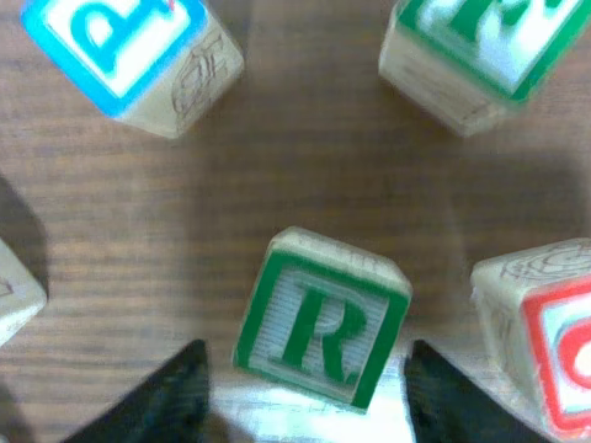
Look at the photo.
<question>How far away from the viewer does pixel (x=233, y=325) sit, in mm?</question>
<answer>approx. 114 mm</answer>
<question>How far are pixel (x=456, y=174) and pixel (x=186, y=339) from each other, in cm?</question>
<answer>approx. 8.8 cm</answer>
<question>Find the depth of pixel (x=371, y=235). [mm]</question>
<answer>approx. 108 mm</answer>
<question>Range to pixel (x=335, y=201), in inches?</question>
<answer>approx. 4.3 in</answer>
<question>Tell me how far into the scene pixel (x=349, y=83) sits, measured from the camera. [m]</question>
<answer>approx. 0.106 m</answer>
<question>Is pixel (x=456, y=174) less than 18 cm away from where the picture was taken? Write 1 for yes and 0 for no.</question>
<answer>1</answer>
